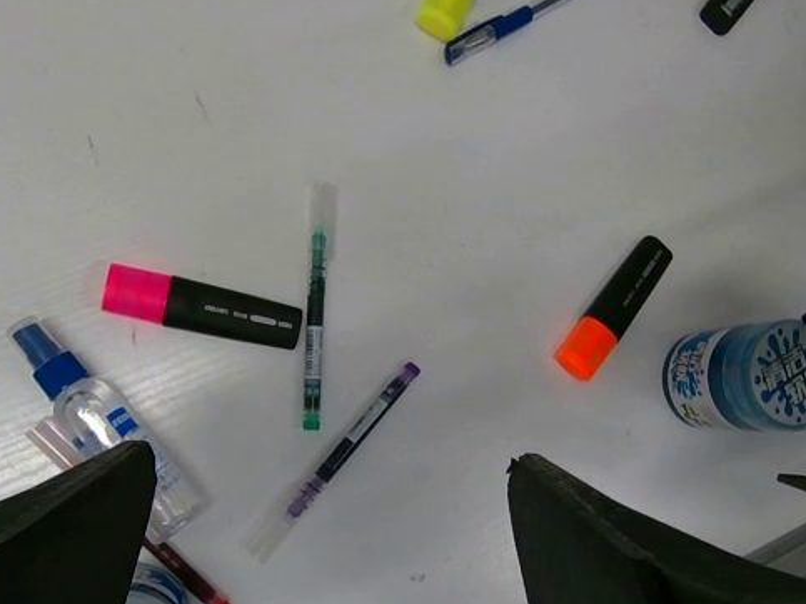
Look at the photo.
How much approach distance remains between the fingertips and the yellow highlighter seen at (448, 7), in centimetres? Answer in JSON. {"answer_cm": 33.6}
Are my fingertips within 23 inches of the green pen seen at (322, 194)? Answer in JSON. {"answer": true}
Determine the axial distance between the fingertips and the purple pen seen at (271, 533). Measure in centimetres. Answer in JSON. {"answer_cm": 8.8}
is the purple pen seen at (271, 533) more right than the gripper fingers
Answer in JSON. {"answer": false}
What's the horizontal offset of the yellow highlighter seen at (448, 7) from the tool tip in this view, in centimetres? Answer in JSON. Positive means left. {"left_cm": -5.9}
